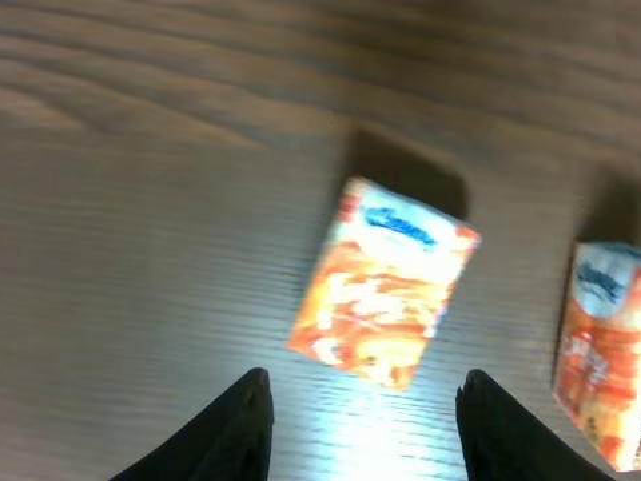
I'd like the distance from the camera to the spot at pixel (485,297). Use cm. 18.9
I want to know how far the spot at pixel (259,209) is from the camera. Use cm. 19.5
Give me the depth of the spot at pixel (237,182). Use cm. 19.5
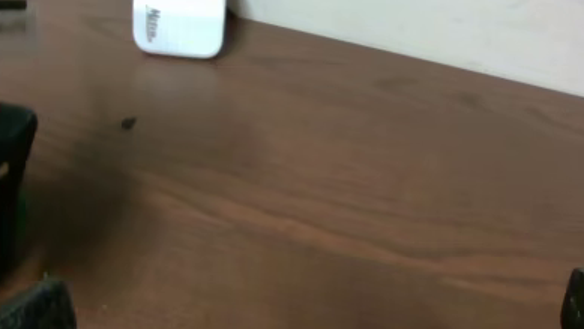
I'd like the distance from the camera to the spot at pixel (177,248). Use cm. 30.0
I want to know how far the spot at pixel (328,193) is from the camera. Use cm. 35.9
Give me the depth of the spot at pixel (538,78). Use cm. 55.4
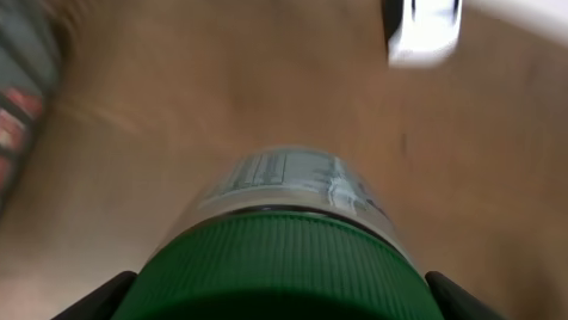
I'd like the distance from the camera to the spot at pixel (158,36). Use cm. 48.3
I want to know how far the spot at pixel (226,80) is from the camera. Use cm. 49.8
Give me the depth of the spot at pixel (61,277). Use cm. 41.6
